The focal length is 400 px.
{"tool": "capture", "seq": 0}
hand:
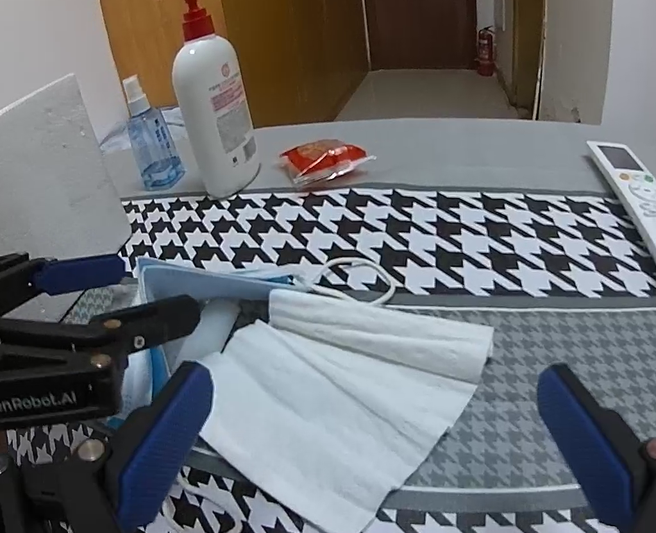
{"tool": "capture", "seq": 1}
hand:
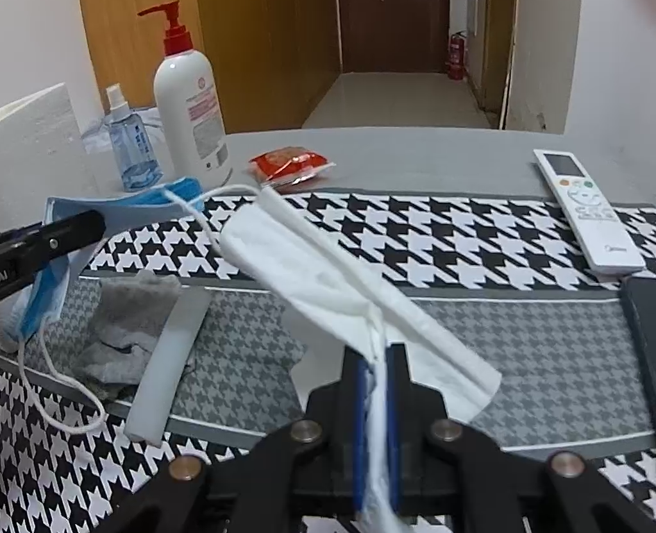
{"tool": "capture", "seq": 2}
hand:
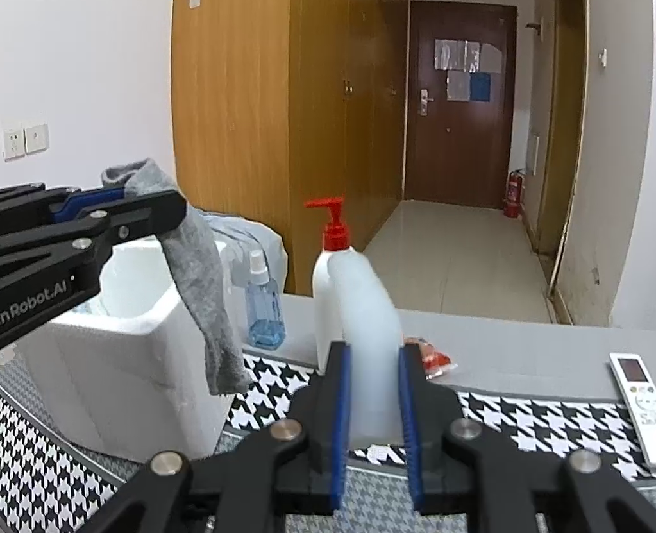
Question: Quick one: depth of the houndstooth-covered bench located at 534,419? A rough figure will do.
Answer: 35 centimetres.

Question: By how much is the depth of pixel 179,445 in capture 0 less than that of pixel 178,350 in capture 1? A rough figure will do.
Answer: 13 centimetres.

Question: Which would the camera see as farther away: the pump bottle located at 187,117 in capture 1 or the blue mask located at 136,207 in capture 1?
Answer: The pump bottle.

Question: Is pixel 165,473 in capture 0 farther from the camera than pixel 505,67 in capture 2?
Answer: No.

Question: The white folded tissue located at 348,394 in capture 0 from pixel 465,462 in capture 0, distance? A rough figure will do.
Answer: 6 centimetres.

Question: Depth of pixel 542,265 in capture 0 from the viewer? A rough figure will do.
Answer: 22 centimetres.

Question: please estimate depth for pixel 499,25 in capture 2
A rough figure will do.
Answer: 290 centimetres.

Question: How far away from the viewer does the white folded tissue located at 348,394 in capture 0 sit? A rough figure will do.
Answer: 18 centimetres.

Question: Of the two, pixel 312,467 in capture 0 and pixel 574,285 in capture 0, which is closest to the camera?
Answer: Pixel 312,467 in capture 0.

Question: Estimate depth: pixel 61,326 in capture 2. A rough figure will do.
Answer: 25 centimetres.

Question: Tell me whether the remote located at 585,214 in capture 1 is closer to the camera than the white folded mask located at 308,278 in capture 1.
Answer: No.

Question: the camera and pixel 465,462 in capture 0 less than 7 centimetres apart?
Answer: No.

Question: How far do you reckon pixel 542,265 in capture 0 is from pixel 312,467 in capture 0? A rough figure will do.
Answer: 18 centimetres.

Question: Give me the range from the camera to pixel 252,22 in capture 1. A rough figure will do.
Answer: 157 centimetres.

